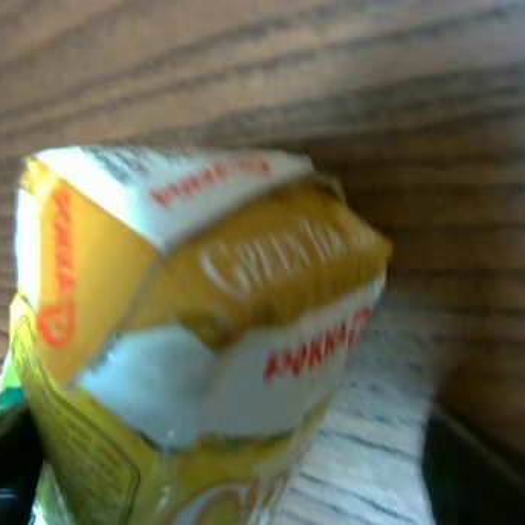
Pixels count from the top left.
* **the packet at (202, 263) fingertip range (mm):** 48
